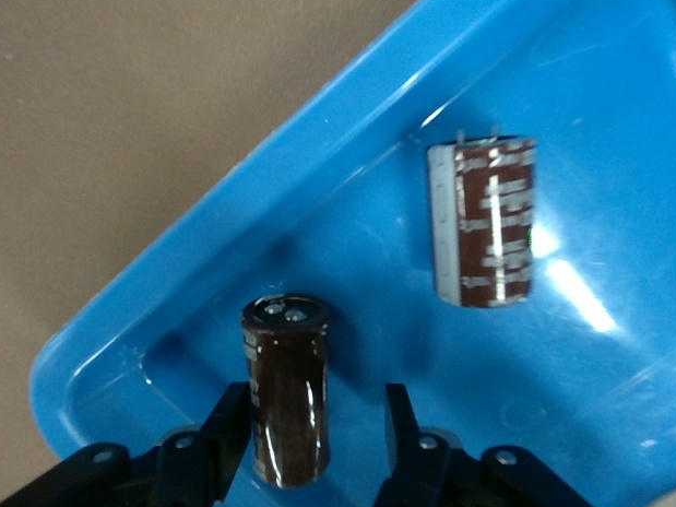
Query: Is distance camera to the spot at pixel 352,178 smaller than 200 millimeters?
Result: yes
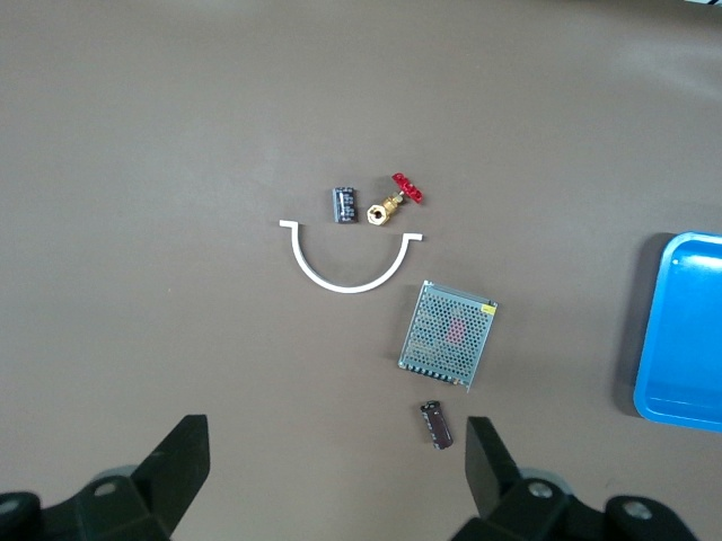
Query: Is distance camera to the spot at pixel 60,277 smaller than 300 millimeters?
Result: no
